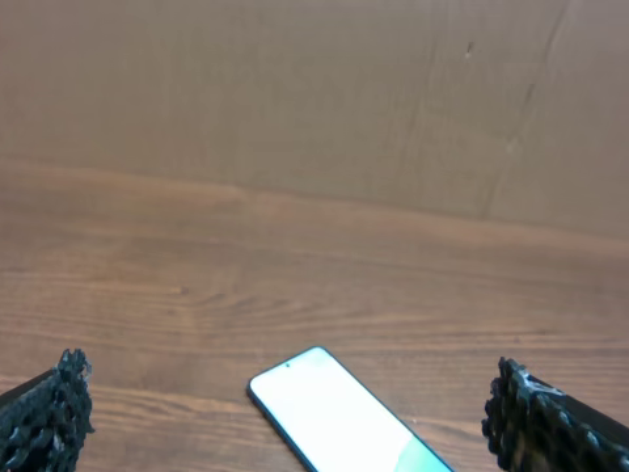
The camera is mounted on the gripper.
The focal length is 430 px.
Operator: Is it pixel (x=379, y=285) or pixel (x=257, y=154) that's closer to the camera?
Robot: Pixel (x=379, y=285).
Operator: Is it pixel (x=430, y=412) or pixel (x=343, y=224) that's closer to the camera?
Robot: Pixel (x=430, y=412).
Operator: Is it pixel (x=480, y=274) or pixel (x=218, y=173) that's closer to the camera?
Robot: Pixel (x=480, y=274).
